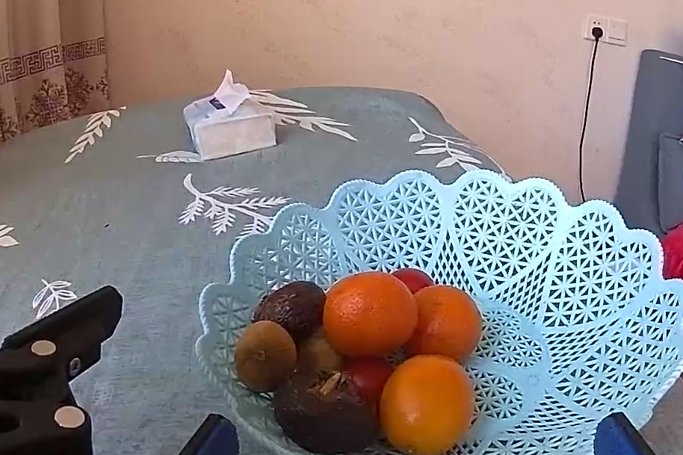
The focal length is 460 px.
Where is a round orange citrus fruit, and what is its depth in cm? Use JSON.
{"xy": [427, 404], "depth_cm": 16.5}
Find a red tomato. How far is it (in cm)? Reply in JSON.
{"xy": [369, 374], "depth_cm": 18.9}
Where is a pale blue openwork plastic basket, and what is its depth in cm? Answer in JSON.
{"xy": [585, 323], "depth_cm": 22.4}
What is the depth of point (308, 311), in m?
0.190
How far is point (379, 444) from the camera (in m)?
0.175
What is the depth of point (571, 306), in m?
0.238
